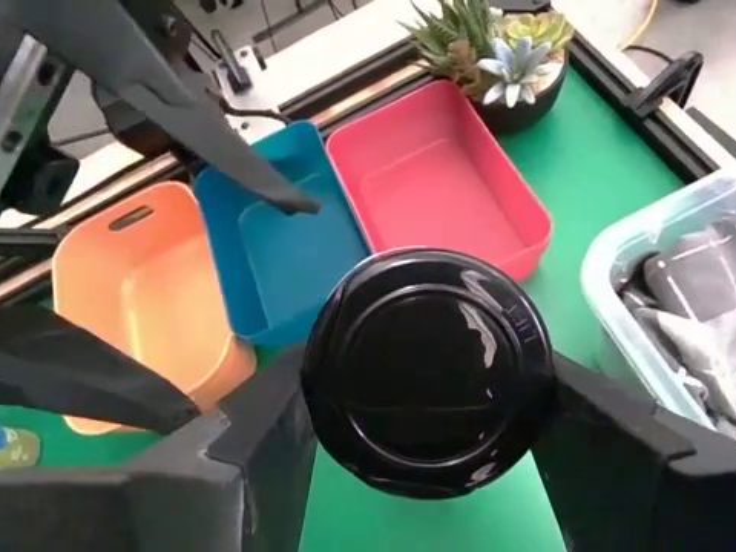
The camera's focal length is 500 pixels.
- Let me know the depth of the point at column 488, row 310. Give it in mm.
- Somewhere near 87 mm.
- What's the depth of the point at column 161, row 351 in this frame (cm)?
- The depth is 47.4 cm.
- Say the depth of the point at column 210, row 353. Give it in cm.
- Roughly 45.9 cm.
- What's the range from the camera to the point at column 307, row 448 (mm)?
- Estimated at 93 mm.
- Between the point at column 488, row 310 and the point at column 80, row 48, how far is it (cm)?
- Somewhere around 10.8 cm.
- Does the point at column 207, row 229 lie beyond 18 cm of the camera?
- Yes
